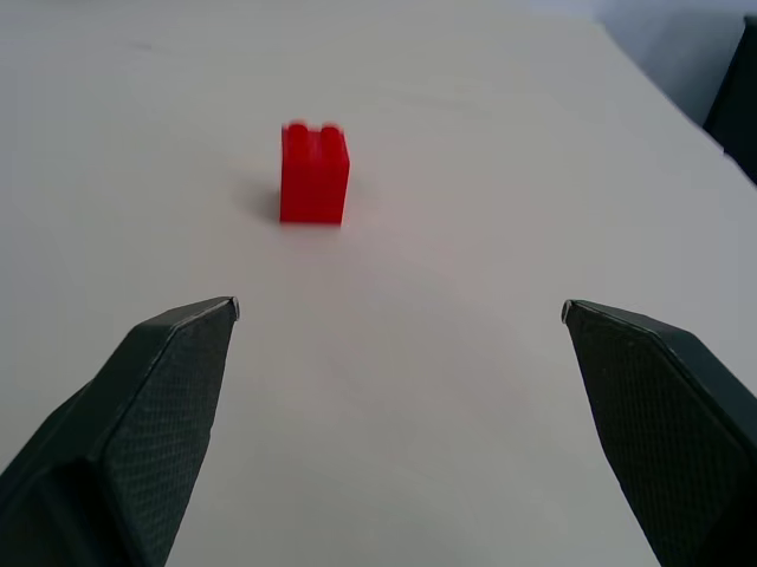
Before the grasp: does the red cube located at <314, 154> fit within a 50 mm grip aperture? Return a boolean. True
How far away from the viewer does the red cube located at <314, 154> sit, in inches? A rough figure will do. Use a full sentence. Measured from the camera, the red cube located at <314, 154> is 9 in away.
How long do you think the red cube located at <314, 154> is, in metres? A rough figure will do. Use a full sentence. The longest visible dimension of the red cube located at <314, 154> is 0.05 m.
